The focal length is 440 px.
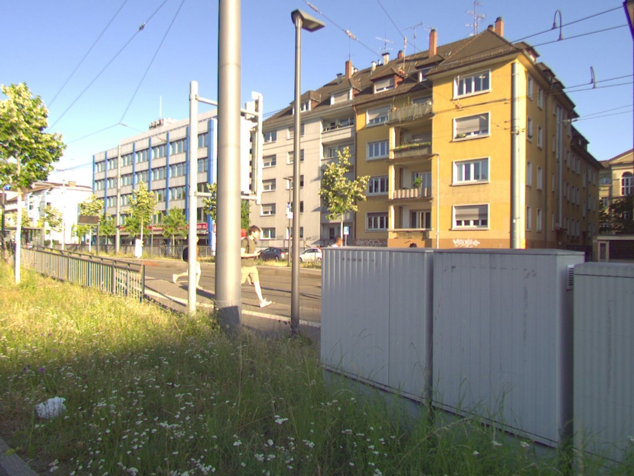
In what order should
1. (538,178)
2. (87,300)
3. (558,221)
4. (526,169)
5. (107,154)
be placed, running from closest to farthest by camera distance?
(87,300), (526,169), (538,178), (558,221), (107,154)

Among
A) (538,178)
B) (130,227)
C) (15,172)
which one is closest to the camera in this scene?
(15,172)

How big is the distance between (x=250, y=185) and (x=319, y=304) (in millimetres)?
43854

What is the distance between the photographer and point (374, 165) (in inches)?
1658

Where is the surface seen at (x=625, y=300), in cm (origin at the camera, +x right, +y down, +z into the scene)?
(155, 31, 232)

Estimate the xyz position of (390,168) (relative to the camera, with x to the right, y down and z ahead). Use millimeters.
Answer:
(6208, -5777, 38185)

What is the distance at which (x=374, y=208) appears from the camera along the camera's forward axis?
4198 cm

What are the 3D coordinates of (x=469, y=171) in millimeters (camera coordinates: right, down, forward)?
(11454, -4868, 34051)

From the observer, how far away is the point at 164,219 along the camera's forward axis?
55.6m

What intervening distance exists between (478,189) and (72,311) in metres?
30.6

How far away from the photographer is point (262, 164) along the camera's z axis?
2043 inches

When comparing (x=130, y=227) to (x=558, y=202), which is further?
(x=130, y=227)

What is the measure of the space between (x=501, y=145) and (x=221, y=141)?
101 feet

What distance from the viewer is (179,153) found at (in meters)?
62.6

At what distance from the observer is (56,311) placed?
26.7ft

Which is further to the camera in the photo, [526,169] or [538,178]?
[538,178]

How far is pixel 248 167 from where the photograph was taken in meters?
64.1

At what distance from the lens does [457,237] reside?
3442 centimetres

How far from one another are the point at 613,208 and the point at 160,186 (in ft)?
245

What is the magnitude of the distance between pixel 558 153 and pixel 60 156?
141ft

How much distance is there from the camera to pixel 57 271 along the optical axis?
12.6 metres

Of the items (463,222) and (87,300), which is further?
(463,222)

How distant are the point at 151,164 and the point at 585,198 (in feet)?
194
